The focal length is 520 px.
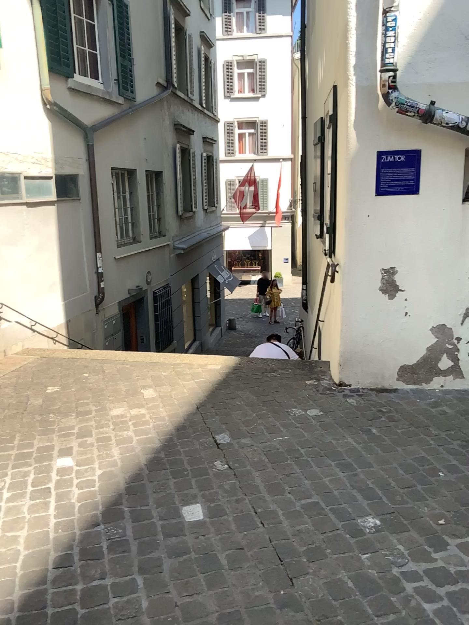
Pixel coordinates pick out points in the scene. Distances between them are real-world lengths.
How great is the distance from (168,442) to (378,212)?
198 centimetres

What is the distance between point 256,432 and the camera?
9.95ft

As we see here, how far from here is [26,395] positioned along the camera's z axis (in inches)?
146

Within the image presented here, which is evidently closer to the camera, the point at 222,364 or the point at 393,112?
the point at 393,112

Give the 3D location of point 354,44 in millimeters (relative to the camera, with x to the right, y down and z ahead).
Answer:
(740, -1663, 3250)

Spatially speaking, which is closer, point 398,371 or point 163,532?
point 163,532

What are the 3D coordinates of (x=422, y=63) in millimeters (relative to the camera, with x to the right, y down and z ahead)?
(1159, -1532, 3230)

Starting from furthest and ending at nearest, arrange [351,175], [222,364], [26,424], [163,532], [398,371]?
[222,364], [398,371], [351,175], [26,424], [163,532]

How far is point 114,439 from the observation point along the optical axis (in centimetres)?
293

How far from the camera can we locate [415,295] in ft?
11.6

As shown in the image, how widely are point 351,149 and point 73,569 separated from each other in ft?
9.14

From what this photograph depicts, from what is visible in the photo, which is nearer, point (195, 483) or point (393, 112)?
point (195, 483)

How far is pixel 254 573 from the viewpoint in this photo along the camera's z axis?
6.32 ft

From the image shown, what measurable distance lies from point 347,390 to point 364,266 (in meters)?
0.88

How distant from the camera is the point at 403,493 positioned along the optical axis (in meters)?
2.43

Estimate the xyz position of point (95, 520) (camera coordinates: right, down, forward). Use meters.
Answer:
(-0.60, 0.89, 2.22)

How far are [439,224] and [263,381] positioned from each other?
1.66m

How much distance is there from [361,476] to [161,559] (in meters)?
1.08

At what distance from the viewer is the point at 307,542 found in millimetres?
2092

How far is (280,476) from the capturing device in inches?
101

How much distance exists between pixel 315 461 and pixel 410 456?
0.52 metres

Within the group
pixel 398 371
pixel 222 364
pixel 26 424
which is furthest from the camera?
pixel 222 364

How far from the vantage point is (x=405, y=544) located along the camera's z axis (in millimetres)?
2088
